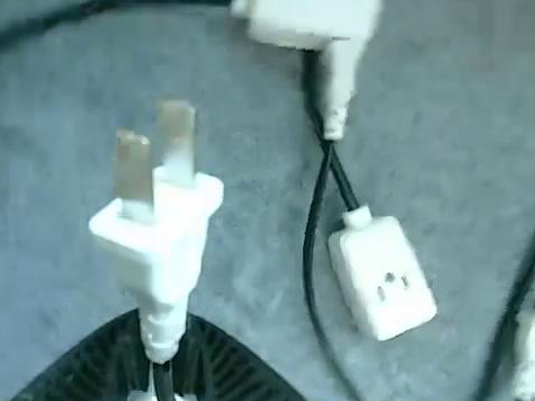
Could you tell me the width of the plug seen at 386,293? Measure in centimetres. About 3.4 cm.
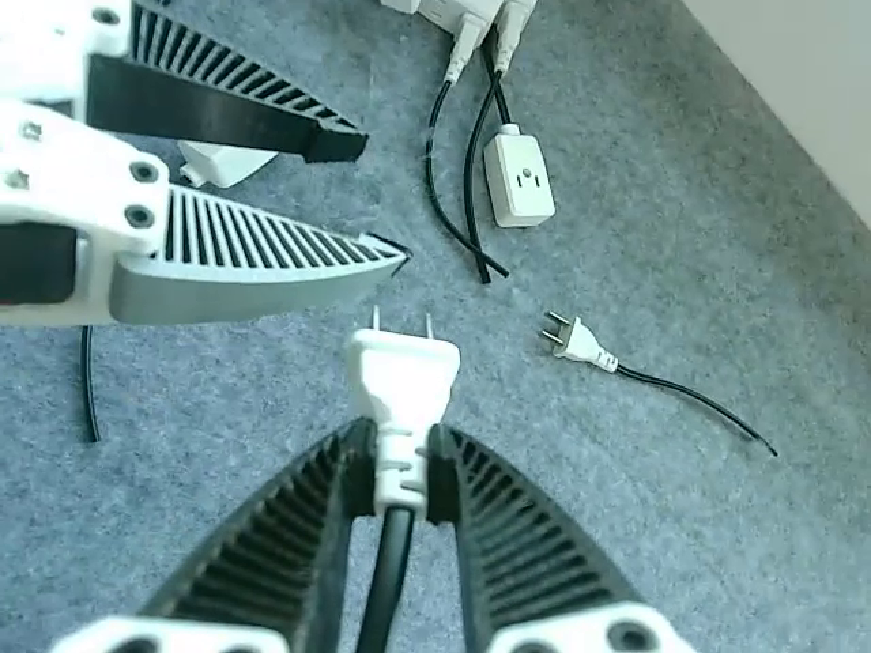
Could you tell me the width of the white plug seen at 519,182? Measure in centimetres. About 3.2 cm.
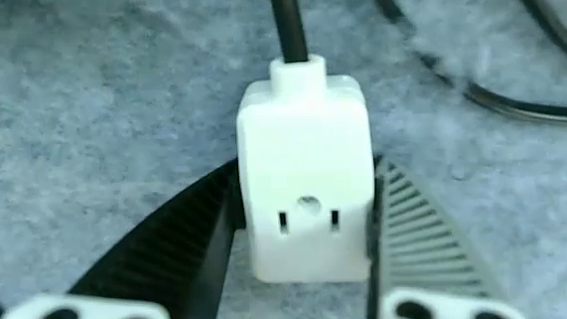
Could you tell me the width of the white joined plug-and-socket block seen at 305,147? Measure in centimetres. About 3.2 cm.
